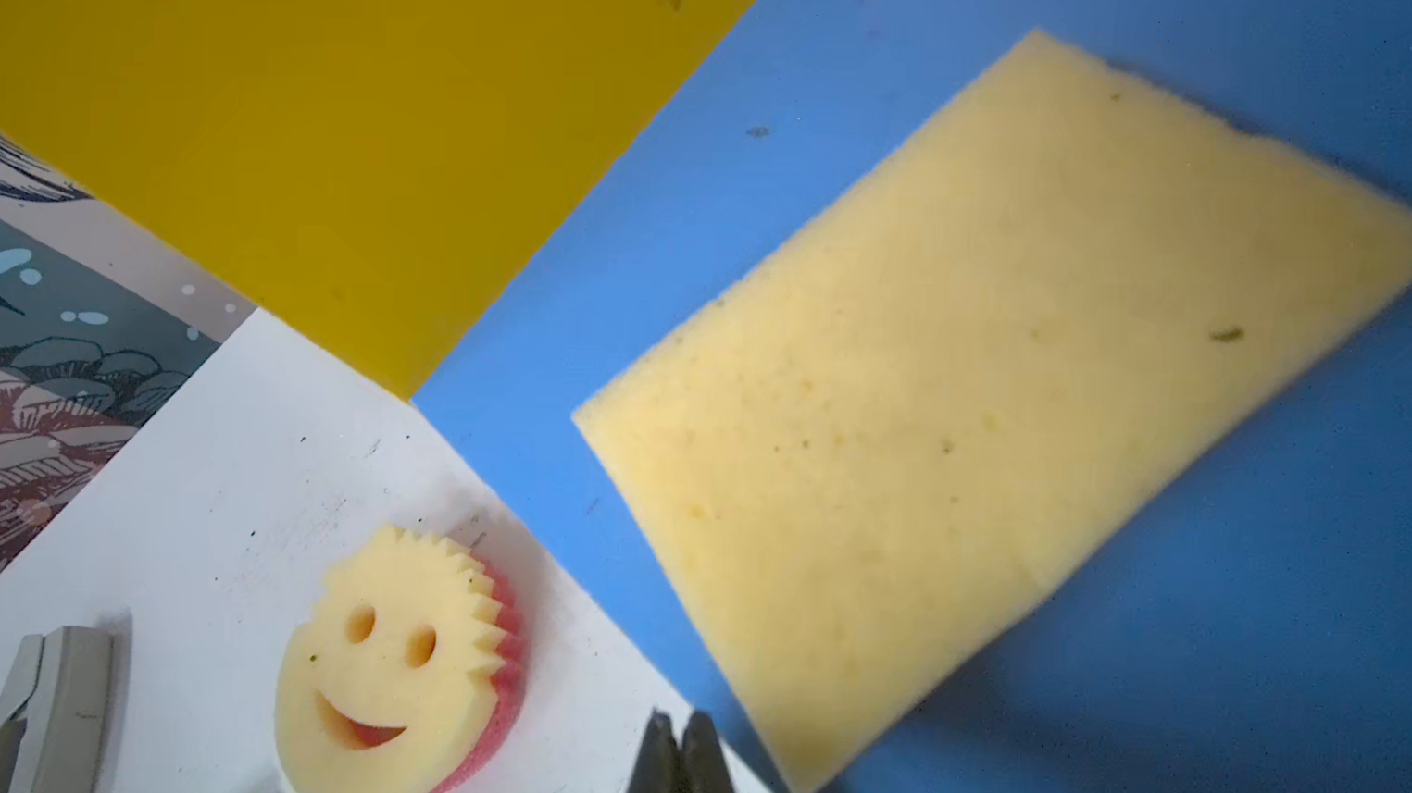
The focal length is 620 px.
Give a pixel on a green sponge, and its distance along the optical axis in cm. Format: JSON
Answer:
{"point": null, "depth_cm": null}
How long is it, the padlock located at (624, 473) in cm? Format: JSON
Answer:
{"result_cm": null}
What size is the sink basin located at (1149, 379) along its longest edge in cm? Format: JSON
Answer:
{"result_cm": null}
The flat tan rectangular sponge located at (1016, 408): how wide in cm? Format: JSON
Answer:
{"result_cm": 7.7}
